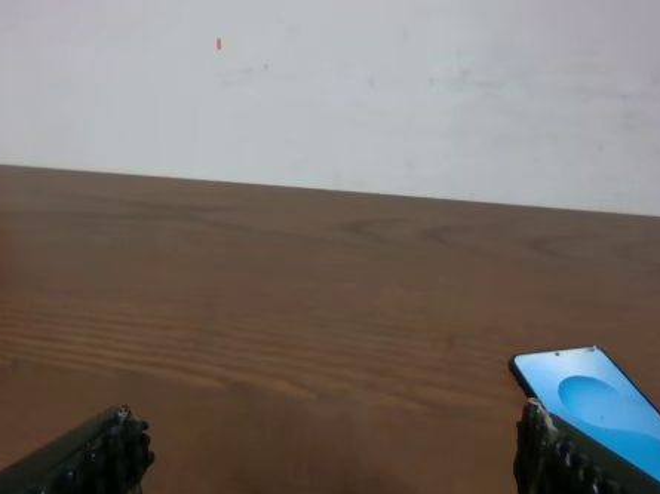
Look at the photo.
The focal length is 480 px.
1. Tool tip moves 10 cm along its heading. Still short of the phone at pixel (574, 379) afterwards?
yes
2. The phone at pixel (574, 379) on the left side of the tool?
no
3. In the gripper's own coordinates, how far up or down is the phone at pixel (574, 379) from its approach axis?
down by 14.0 cm
